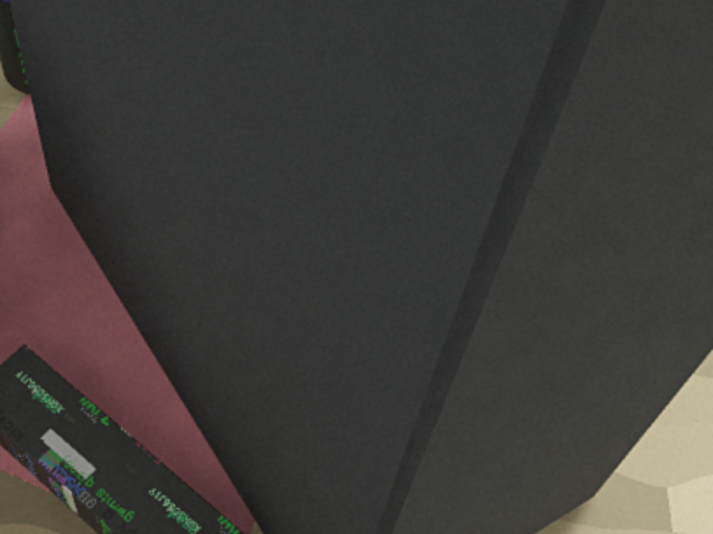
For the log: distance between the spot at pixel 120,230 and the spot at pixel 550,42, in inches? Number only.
17.7
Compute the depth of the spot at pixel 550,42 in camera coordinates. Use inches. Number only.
8.7
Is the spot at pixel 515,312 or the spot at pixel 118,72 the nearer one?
spot at pixel 515,312
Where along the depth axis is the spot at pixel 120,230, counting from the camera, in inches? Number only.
25.0
